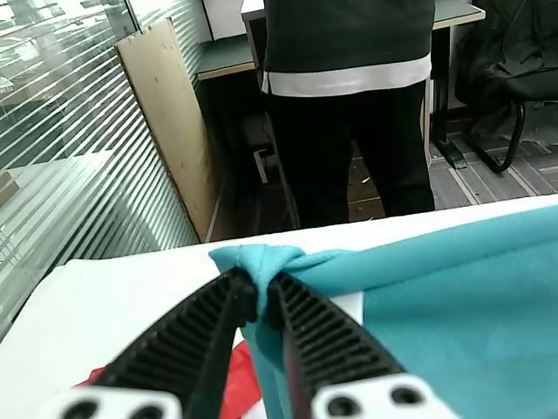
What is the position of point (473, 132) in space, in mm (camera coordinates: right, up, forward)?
(1017, 400, 2060)

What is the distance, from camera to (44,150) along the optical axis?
762 millimetres

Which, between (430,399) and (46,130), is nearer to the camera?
(430,399)

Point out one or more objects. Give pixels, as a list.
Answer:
- teal shirt [453,289]

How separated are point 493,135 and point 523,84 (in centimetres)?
43.7

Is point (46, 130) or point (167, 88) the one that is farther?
point (167, 88)

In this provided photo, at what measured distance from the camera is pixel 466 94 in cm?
202.9

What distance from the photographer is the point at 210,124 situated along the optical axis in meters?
1.724

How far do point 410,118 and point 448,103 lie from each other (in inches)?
56.87

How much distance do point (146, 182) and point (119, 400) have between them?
109.7cm

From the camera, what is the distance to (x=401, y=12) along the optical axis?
0.793 metres

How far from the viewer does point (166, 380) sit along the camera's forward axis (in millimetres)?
81

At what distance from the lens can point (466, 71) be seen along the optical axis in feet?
6.512

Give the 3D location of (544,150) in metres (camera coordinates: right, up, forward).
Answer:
(1.224, 0.270, 1.817)

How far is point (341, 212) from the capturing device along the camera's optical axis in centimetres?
109.9

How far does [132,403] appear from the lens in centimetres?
7.0

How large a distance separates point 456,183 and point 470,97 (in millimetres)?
538

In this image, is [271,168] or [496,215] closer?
[496,215]
